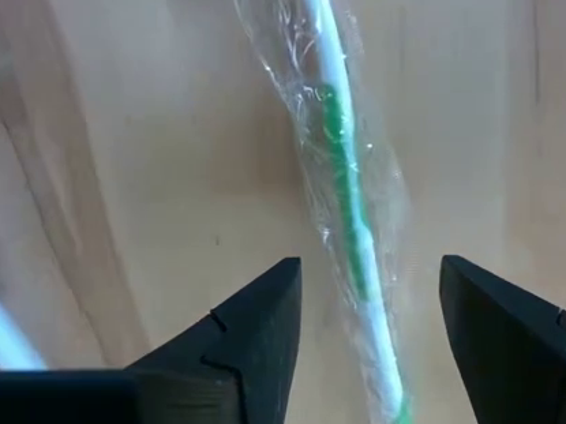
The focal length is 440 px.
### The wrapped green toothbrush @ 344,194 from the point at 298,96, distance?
3.0 cm

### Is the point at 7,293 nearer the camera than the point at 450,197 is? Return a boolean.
false

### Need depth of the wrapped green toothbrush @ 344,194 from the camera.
12.6 cm

